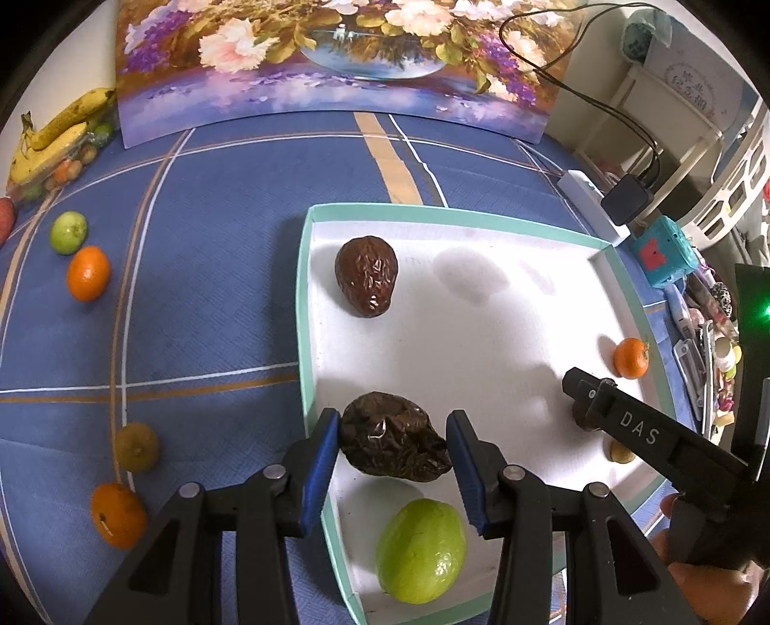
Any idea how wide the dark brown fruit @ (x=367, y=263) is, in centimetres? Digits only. 3.2
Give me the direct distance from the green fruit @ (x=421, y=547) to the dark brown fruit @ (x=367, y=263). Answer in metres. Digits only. 0.134
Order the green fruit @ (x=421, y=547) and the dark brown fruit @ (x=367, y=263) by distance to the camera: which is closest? green fruit
